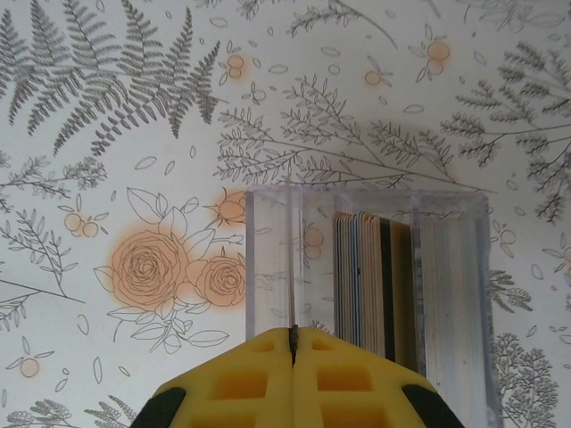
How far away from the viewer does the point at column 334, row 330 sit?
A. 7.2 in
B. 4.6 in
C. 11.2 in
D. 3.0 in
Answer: A
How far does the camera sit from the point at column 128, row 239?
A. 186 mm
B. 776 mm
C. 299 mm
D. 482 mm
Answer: A
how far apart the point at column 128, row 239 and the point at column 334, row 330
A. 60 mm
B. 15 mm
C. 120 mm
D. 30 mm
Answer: C
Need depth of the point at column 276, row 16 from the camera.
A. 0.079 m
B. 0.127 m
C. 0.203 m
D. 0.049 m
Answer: C
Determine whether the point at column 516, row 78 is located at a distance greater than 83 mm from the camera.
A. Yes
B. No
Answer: A
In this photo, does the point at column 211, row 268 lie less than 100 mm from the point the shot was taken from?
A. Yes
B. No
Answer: B
